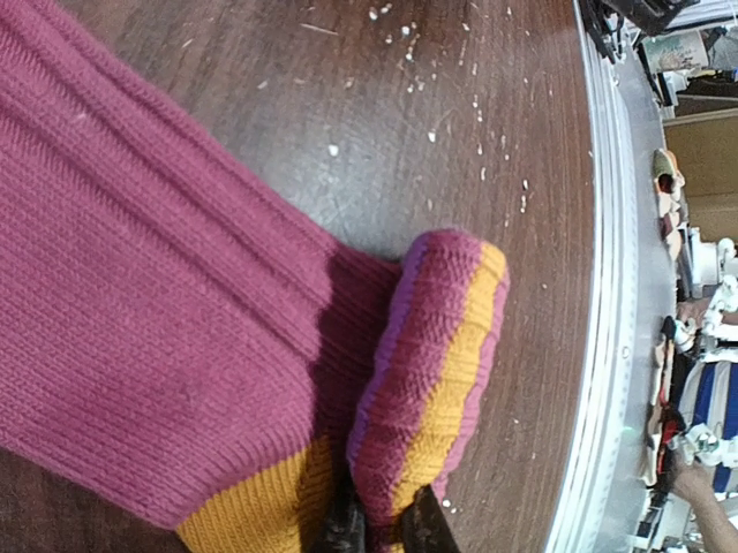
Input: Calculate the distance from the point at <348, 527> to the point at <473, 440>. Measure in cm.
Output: 8.0 cm
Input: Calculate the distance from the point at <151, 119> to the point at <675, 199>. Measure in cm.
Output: 66.1 cm
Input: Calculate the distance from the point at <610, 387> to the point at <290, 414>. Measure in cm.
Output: 27.1 cm
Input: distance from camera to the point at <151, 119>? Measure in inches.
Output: 2.4 in
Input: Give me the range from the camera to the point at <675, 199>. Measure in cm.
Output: 47.4 cm
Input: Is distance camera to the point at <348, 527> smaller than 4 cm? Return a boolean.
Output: False
